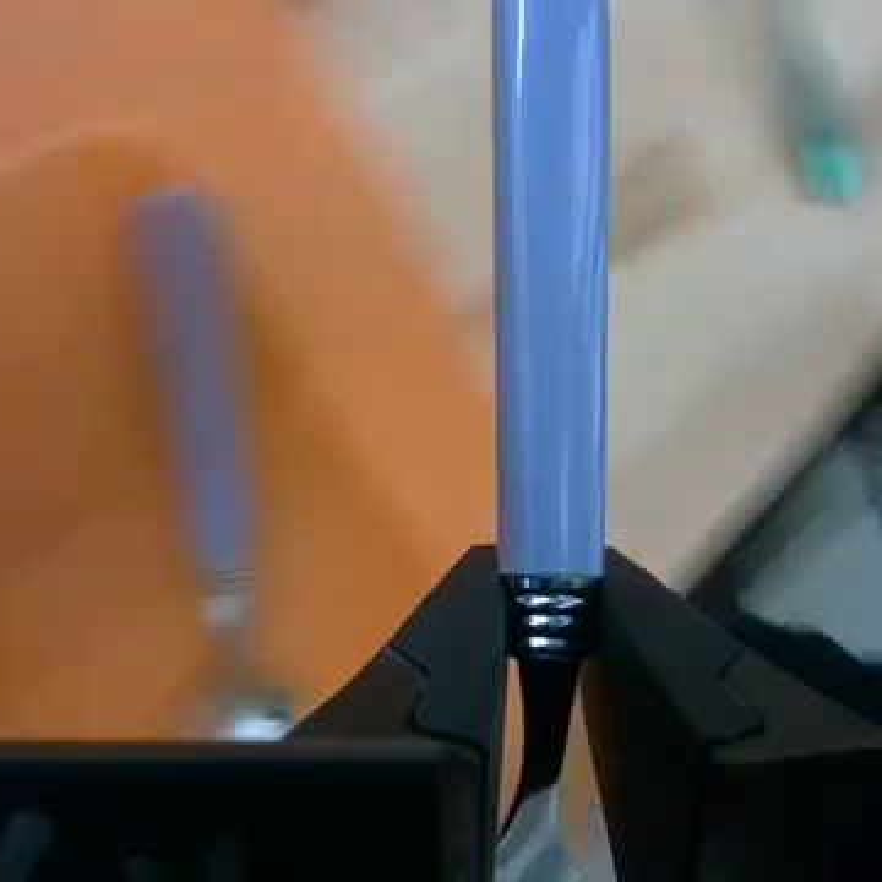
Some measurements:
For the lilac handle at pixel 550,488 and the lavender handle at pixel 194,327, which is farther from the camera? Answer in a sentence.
The lavender handle is further away.
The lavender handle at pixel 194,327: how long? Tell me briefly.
Maybe 3.6 inches.
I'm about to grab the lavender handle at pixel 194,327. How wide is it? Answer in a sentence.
I'd put it at 0.7 inches.
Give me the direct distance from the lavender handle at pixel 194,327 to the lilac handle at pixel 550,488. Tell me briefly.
approx 5.1 inches
